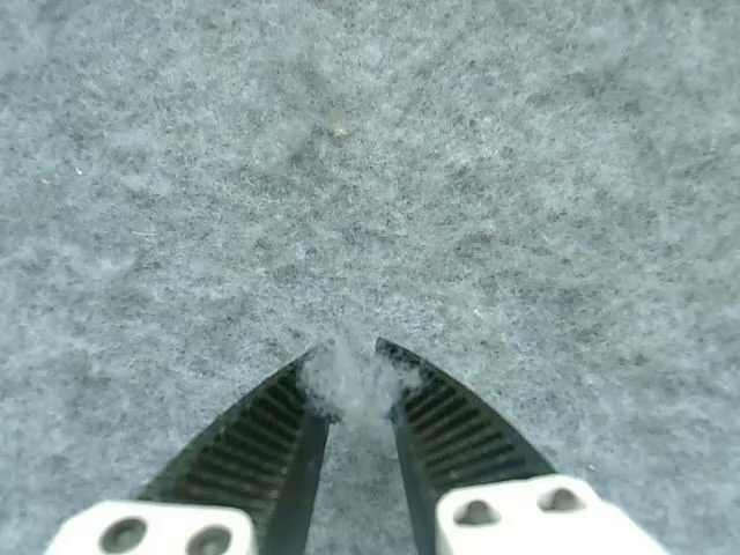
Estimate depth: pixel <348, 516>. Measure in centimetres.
13.2 centimetres
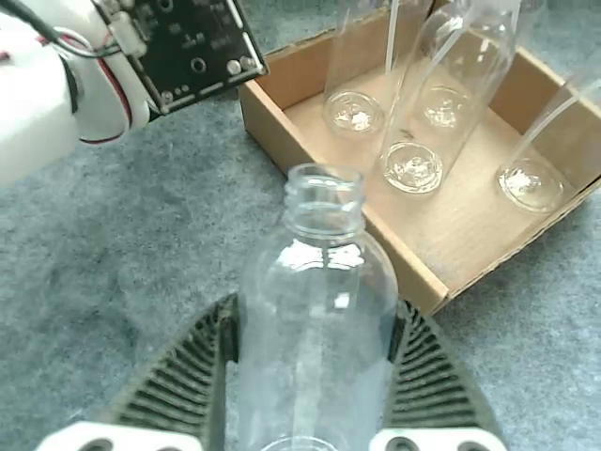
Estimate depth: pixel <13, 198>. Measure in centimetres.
22.0 centimetres
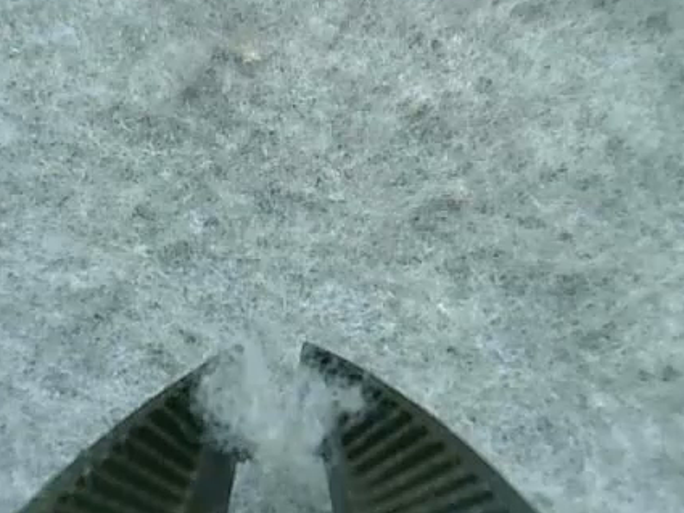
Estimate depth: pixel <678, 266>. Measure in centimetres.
13.9 centimetres
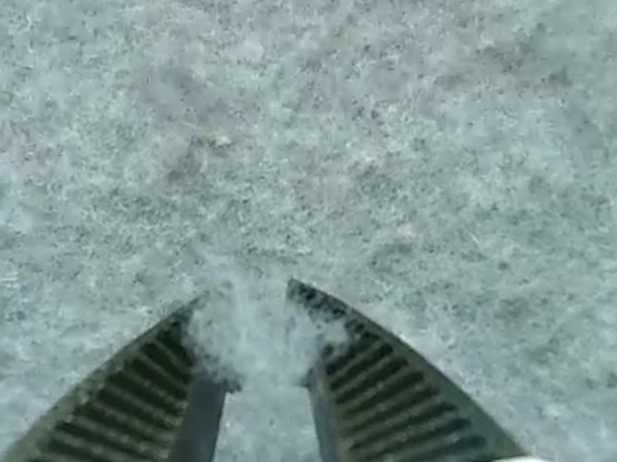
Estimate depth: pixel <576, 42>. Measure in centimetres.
16.0 centimetres
